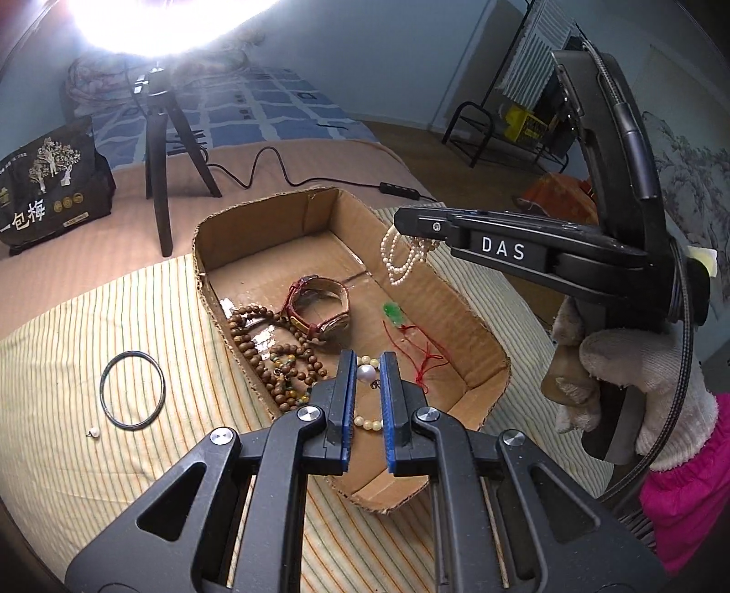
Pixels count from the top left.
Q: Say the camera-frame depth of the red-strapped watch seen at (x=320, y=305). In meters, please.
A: 0.259 m.
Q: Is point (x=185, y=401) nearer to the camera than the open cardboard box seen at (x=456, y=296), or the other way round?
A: Point (x=185, y=401).
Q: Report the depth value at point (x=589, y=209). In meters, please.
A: 1.085 m.
